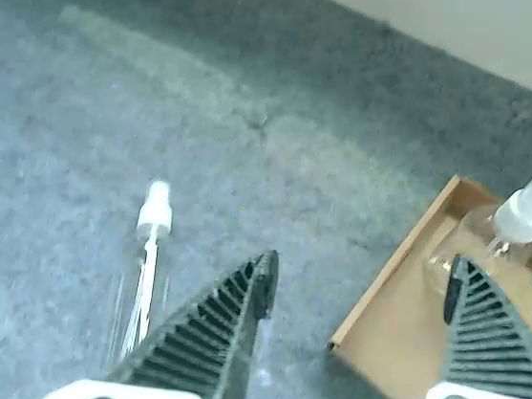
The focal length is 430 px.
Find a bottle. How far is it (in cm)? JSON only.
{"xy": [498, 235], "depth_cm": 23.1}
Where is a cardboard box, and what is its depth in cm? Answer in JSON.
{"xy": [389, 339], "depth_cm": 29.4}
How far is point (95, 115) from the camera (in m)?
0.378
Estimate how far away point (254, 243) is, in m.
0.325
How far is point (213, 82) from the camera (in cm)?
39.9
